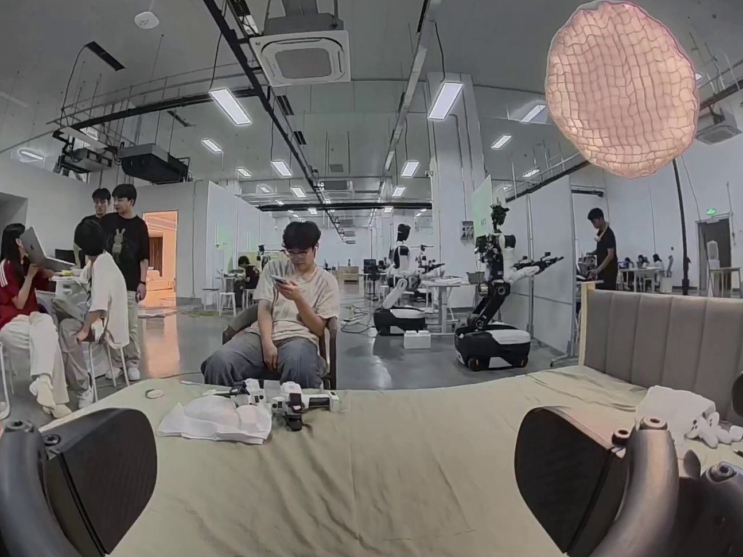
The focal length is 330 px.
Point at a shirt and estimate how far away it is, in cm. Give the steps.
Position in the image: (321, 291)
Edge pixels: (255, 298), (338, 304)
Apparent span = √((338 - 255)² + (304 - 298)²) = 83 px
Actual span ≈ 47.9 cm
Distance = focal length · actual span / apparent span = 330 · 47.9 / 83 = 190.4 cm
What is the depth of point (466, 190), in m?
6.11
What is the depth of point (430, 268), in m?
4.34
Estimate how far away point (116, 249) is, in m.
2.29
